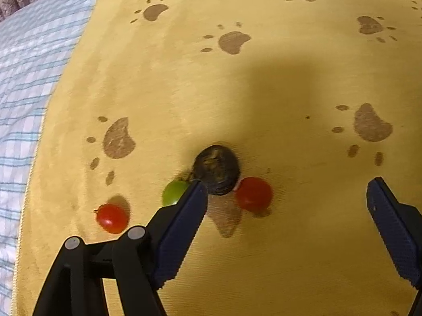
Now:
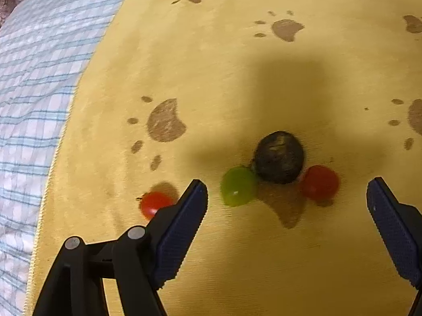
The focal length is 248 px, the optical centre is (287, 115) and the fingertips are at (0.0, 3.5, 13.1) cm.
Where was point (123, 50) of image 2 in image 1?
[86, 72]
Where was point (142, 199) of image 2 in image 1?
[98, 211]
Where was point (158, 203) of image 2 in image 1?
[111, 214]
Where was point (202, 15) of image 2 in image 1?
[156, 32]
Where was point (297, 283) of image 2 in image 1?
[236, 290]
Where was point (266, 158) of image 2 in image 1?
[201, 172]
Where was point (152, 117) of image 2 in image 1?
[107, 135]
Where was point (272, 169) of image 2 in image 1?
[207, 182]
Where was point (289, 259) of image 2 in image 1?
[228, 267]
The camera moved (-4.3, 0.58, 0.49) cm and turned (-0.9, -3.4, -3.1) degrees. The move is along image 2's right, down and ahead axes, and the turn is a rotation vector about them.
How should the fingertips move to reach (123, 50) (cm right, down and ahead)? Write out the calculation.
Same point in image 1: (86, 72)
Lens distortion: too large to triangulate
Estimated depth ~ 24.9 cm
Right of the camera ~ -20.0 cm
Down from the camera ~ -8.0 cm
From the fingertips = (right, down, depth) - fingertips = (-20.0, -8.0, 24.9) - (0.0, 3.5, 13.1) = (-20.0, -11.5, 11.8) cm
Between the fingers? no
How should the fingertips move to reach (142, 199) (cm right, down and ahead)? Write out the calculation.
Same point in image 1: (98, 211)
Lens distortion: too large to triangulate
Estimated depth ~ 15.3 cm
Right of the camera ~ -10.6 cm
Down from the camera ~ 6.2 cm
From the fingertips = (right, down, depth) - fingertips = (-10.6, 6.2, 15.3) - (0.0, 3.5, 13.1) = (-10.6, 2.7, 2.2) cm
Between the fingers? no
